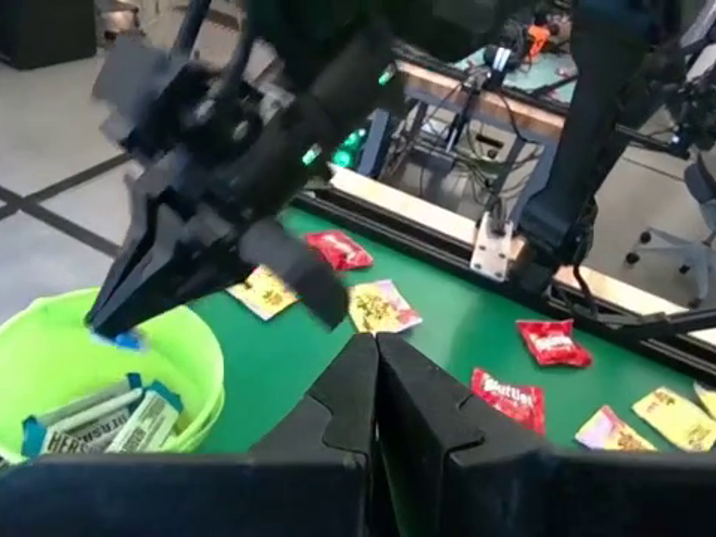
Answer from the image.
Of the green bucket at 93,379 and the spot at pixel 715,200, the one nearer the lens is the green bucket at 93,379.
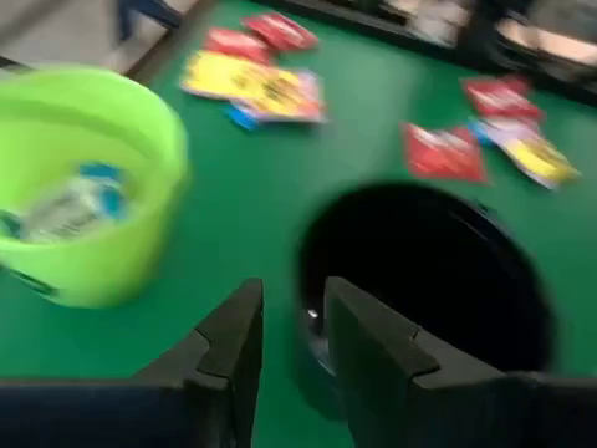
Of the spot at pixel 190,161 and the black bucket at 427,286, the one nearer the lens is the black bucket at 427,286.
